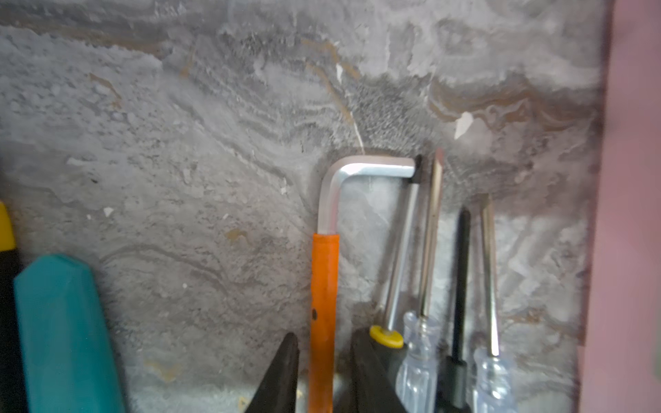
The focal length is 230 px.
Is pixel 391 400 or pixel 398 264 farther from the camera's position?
pixel 398 264

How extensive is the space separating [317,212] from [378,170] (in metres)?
0.032

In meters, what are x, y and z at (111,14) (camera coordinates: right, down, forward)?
(-0.085, -0.074, 0.092)

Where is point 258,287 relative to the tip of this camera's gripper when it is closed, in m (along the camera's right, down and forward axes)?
(-0.028, -0.020, 0.008)

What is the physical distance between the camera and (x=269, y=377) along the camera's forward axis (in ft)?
0.231

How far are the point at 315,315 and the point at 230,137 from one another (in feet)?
0.258

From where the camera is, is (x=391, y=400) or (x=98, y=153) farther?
(x=98, y=153)

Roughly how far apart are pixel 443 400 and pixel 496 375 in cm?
2.6

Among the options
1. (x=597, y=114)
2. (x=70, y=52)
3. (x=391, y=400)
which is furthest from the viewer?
(x=597, y=114)

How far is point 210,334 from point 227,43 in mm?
117

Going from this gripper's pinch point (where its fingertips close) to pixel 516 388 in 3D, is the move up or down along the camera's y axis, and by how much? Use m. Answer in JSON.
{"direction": "down", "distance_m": 0.033}

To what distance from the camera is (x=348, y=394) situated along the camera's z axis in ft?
0.358

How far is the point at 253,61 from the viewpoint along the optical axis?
0.323 ft

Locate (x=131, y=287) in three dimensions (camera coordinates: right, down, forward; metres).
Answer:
(-0.081, 0.029, 0.097)

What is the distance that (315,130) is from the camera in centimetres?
10.2

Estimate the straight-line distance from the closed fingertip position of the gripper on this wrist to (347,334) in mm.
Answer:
18

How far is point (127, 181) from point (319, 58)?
9.4 cm

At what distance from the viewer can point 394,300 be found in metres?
0.105

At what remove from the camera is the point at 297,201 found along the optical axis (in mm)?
103

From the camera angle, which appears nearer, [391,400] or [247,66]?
[391,400]

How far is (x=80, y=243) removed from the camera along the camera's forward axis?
0.310ft

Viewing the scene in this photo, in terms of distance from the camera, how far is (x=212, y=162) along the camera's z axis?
98 mm

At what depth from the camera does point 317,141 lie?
0.102 meters

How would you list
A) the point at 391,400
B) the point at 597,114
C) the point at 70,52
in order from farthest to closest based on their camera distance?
the point at 597,114
the point at 70,52
the point at 391,400

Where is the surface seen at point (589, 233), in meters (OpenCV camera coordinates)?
(0.136, 0.010, 0.118)

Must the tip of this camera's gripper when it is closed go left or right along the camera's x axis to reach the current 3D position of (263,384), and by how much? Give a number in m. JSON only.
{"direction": "left", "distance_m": 0.017}

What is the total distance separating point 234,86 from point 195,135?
2.5 cm
